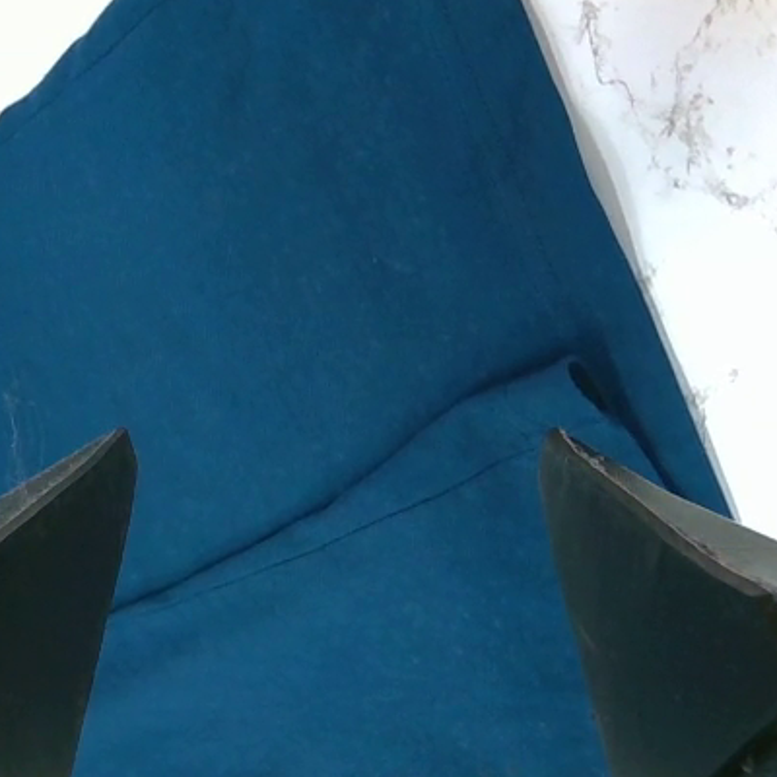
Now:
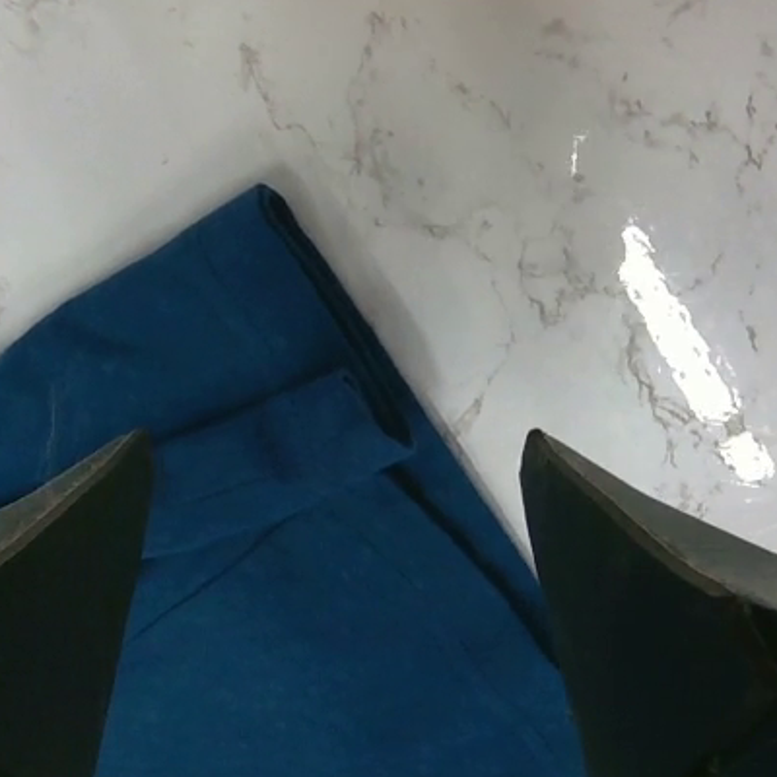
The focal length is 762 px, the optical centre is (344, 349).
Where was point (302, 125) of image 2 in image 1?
[617, 89]
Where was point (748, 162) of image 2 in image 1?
out of view
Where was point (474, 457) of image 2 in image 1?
[713, 429]
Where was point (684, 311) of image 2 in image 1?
out of view
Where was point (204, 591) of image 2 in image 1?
[419, 507]
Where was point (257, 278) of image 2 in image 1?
[541, 224]
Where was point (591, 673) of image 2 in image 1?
on the gripper
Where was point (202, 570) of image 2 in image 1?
[423, 486]
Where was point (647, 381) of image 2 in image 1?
out of view
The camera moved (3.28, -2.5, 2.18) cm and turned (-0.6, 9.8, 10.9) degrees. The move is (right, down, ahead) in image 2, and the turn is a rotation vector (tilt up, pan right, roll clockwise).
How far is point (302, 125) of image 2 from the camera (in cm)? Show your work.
In image 1: (617, 89)
Lens distortion: small
Without the rotation = (617, 89) rotated by (0.6, -9.8, -10.9) degrees = (427, 57)
Disparity in x = 427 - 302 = 125 px
Pixels from centre = 427 - 344 = 83 px
Depth = (focal length * move right - pixels from centre * move ahead) / disparity = (762 * 3.28 - 83 * 2.18) / 125 = (2499.36 - 180.94) / 125 = 2318.42 / 125 = 18.5 cm
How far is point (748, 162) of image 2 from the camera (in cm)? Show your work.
In image 1: out of view, so can't triangulate
Depth ≈ 16.6 cm
